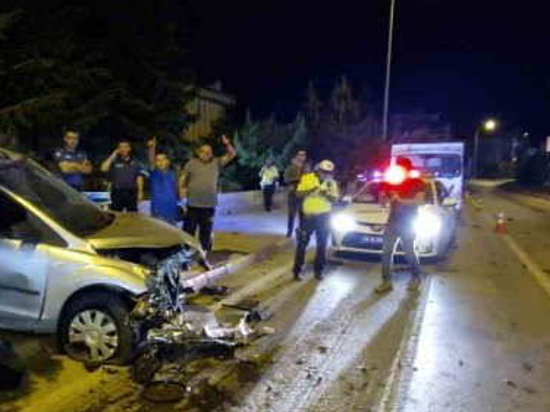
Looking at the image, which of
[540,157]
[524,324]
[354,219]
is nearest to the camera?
[524,324]

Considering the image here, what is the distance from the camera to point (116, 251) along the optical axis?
4899mm

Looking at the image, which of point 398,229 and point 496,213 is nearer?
point 398,229

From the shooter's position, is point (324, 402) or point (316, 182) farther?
point (316, 182)

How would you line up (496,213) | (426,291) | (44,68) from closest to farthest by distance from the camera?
1. (426,291)
2. (44,68)
3. (496,213)

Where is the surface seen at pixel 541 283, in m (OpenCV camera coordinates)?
(3.65, 1.10, 9.29)

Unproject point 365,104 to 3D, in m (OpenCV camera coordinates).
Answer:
(5.44, -6.33, 40.34)

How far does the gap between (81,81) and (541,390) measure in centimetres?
1332

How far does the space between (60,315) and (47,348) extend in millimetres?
419

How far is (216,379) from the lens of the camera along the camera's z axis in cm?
465

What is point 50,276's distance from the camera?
15.2 ft

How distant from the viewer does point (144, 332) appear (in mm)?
4785

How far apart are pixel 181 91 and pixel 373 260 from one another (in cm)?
1039

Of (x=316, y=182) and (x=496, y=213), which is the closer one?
(x=316, y=182)

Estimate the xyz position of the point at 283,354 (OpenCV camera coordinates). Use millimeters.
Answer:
(51, 1279, 5356)

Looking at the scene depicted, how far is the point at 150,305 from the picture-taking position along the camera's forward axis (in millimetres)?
4704

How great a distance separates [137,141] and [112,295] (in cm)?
1404

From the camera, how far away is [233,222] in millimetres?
16105

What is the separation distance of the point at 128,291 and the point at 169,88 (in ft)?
48.8

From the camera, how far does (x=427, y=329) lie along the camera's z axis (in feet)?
21.1

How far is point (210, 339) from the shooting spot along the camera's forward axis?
197 inches

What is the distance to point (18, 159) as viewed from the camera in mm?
5674

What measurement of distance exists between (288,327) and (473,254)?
270 inches
